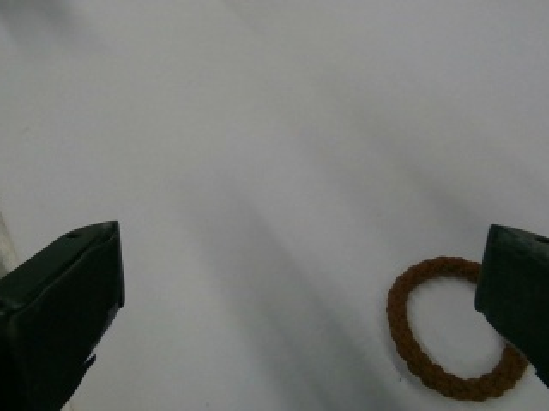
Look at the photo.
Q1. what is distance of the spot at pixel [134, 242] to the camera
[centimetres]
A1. Depth: 18.5 cm.

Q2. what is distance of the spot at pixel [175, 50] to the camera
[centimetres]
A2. Depth: 23.3 cm.

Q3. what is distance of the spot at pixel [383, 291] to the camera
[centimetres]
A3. Depth: 15.9 cm.

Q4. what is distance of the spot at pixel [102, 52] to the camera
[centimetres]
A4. Depth: 24.3 cm.

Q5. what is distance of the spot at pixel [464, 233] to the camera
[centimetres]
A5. Depth: 16.3 cm.

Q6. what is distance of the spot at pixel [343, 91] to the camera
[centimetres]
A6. Depth: 20.1 cm.

